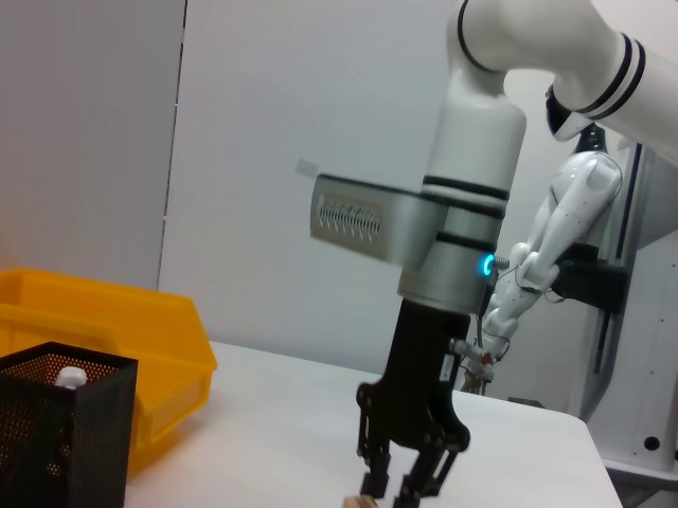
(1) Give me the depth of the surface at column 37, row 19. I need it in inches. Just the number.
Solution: 24.6
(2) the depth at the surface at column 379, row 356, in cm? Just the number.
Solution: 92.0
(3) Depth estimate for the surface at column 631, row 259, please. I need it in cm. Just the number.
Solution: 195.8
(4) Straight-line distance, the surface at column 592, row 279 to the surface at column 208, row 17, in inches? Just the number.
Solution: 59.2
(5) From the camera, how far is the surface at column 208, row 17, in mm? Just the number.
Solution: 888
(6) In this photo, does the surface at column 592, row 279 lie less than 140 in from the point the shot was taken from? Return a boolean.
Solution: True
